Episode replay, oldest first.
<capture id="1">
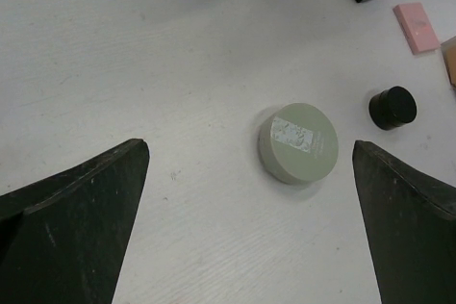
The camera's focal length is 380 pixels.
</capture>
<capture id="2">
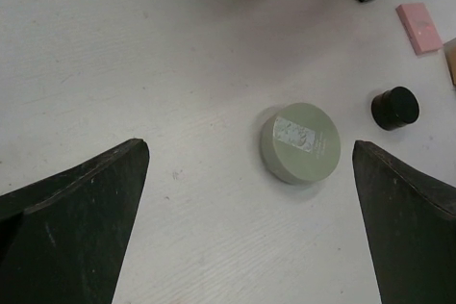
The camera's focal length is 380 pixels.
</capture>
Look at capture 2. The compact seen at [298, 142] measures 7.9 centimetres across.
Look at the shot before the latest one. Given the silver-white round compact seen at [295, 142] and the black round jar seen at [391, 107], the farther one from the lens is the black round jar.
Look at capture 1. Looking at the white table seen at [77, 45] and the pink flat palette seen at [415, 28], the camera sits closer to the white table.
